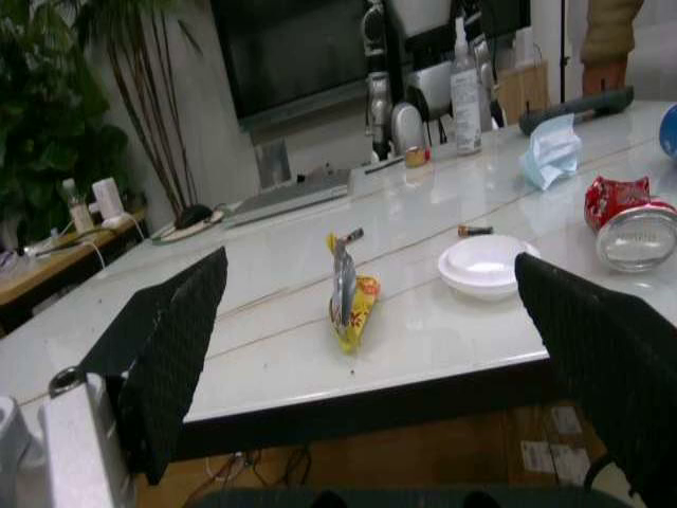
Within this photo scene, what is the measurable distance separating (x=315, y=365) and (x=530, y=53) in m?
2.31

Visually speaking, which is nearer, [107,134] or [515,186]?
[515,186]

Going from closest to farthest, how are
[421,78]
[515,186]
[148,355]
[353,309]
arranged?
[148,355]
[353,309]
[515,186]
[421,78]

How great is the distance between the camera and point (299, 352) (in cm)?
33.5

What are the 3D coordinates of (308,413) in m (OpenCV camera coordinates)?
(-0.022, 0.098, 0.284)

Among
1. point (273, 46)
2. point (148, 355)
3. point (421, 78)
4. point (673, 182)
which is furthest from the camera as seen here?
point (273, 46)

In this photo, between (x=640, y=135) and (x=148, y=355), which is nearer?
(x=148, y=355)

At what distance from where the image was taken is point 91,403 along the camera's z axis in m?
0.06

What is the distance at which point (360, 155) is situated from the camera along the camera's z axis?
8.247ft

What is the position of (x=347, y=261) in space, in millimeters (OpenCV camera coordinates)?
(12, 4, 333)

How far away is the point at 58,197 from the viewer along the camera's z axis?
2195 millimetres

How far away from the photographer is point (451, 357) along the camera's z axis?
0.903ft

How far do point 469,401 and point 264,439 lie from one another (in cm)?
17.3

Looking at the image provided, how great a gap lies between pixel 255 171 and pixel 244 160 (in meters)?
0.10

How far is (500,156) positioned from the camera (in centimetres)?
69.6

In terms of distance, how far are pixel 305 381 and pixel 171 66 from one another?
106.48 inches

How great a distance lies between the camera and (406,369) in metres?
0.28

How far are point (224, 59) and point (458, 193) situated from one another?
2.21 m

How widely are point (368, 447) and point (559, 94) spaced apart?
1888 mm

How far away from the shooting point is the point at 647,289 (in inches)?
10.76

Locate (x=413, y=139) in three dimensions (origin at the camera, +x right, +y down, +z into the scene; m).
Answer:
(0.229, -0.259, 1.011)

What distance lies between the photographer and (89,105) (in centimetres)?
217.6

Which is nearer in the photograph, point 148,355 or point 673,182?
point 148,355
